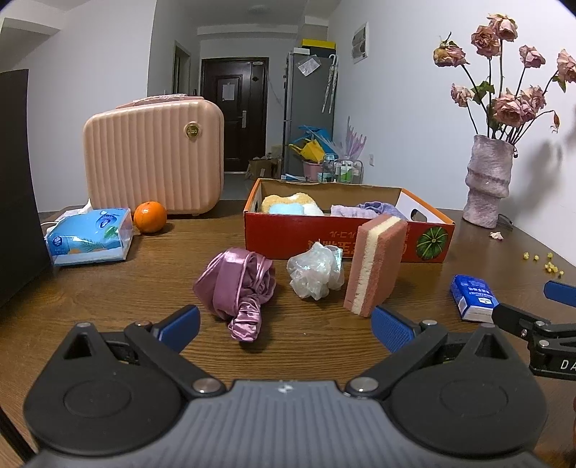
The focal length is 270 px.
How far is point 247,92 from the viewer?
4162 millimetres

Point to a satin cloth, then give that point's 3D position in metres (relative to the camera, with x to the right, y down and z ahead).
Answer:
[237,288], at (-0.044, 0.042, 0.235)

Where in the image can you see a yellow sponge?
(284, 201)

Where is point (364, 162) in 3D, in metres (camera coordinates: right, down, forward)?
(0.618, -0.629, 2.037)

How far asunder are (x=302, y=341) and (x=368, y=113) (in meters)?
2.060

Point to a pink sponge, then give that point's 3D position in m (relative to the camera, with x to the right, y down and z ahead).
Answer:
[374,266], at (0.085, 0.025, 0.253)

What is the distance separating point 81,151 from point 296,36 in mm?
3765

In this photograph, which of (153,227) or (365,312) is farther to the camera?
(153,227)

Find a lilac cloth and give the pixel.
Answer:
(363, 213)

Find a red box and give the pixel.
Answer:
(324, 234)

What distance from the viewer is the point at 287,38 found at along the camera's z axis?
3745 millimetres

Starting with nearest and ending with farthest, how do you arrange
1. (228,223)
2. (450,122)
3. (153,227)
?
1. (153,227)
2. (228,223)
3. (450,122)

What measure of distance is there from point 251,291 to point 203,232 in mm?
242

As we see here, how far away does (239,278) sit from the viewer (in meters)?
0.236

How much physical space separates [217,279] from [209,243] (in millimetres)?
204

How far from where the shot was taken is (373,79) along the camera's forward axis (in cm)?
171.3

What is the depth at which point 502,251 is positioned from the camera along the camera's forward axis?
1.498 feet

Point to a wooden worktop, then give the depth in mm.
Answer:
(108, 288), 295 mm

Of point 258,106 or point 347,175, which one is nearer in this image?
point 347,175

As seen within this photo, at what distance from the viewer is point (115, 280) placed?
0.312m

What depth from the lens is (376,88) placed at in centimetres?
169.8

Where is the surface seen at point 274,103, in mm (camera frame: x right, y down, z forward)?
(-225, -2408, 4303)

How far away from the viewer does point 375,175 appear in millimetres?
1844
